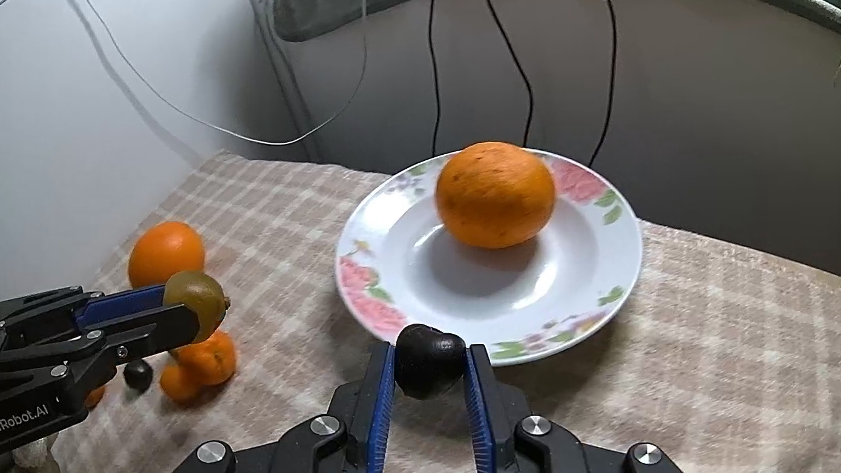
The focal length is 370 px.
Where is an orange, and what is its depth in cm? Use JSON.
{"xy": [495, 193], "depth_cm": 19.0}
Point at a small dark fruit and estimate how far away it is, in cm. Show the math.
Pixel: (429, 369)
Edges: (425, 398), (433, 327)
Apparent size = √((433 - 425)² + (398 - 327)²) = 71 px
Actual size ≈ 2.3 cm
Depth = focal length · actual size / apparent size = 370 · 2.3 / 71 = 12.0 cm
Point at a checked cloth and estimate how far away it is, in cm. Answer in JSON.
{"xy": [725, 363], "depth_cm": 14.8}
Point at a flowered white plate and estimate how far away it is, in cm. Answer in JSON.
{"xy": [604, 266], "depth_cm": 18.6}
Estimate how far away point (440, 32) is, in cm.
34.3
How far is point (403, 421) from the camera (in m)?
0.171
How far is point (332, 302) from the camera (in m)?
0.234
